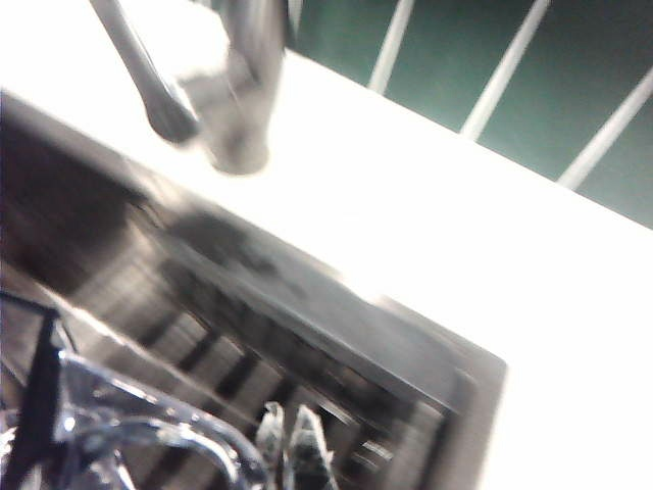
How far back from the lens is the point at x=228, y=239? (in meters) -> 0.291 m
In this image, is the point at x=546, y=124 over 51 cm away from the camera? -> No
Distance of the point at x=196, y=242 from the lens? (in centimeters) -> 28.3 cm
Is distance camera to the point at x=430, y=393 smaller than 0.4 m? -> Yes
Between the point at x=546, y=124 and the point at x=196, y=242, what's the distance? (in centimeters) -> 24.1 cm
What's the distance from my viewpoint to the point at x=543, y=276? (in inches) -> 14.0 in
